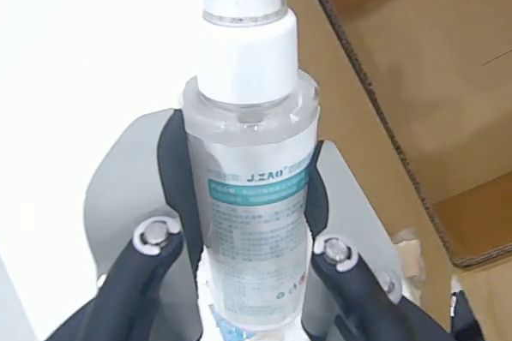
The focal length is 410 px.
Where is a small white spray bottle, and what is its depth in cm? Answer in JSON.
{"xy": [250, 105], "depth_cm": 10.6}
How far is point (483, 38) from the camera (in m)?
0.411
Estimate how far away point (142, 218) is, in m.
0.095
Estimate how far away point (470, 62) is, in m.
0.414
